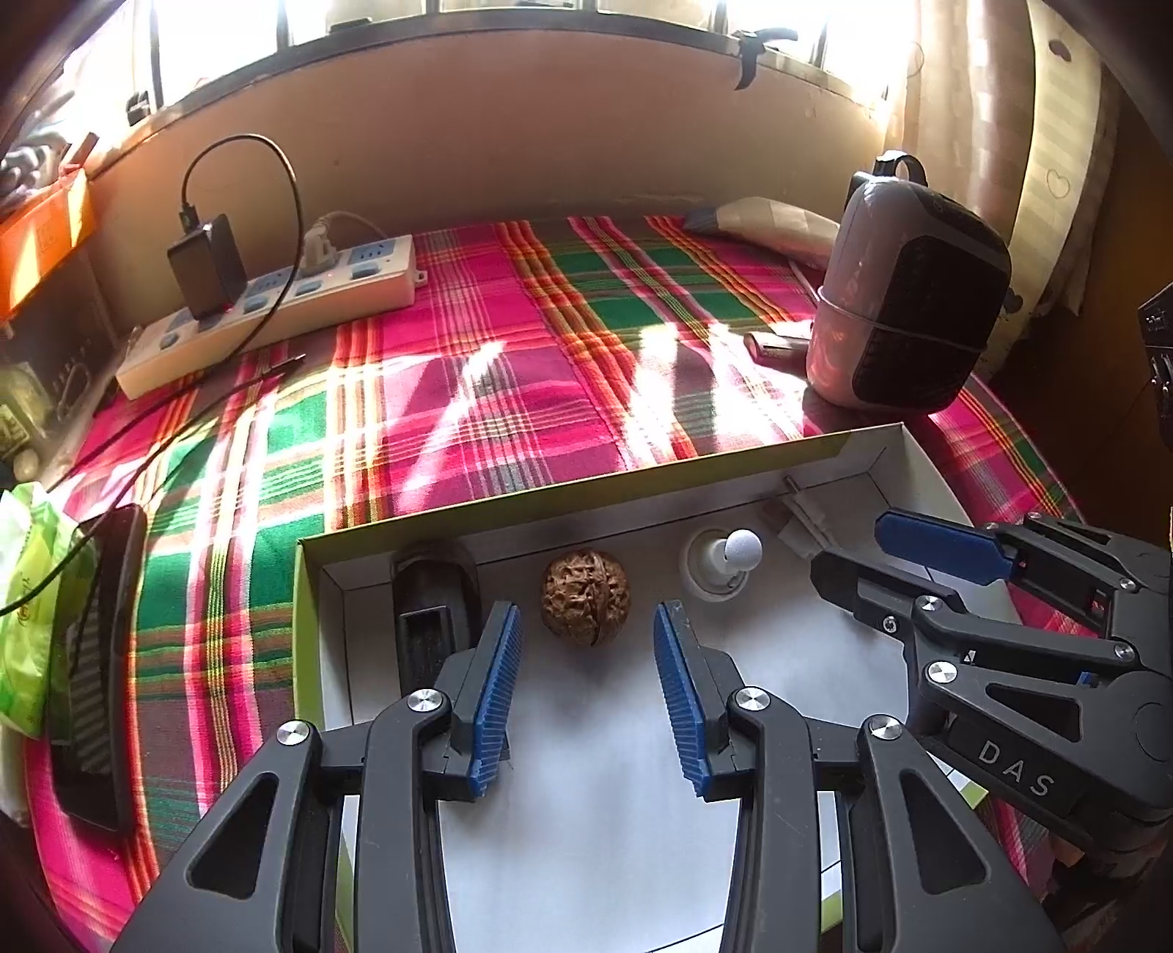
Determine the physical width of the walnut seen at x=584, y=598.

I'd put it at 2.7 cm.

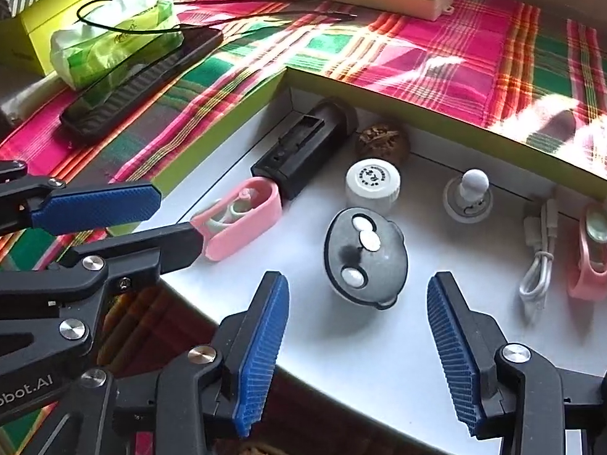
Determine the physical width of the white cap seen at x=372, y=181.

I'd put it at 2.7 cm.

